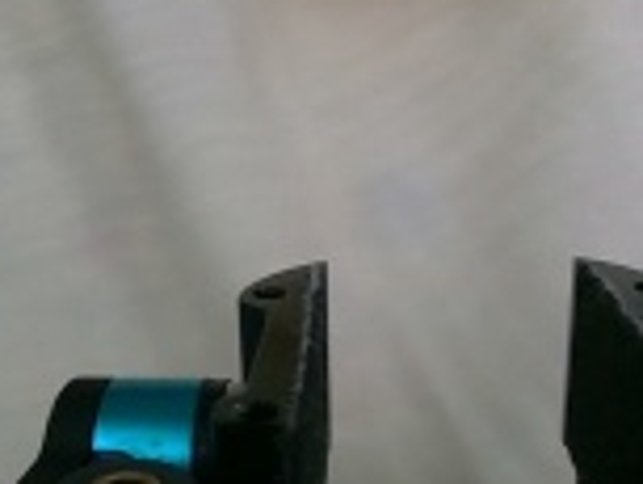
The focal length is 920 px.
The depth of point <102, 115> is 17.4cm.
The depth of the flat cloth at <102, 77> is 18.0cm.
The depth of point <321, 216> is 15.4cm.
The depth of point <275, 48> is 17.7cm.
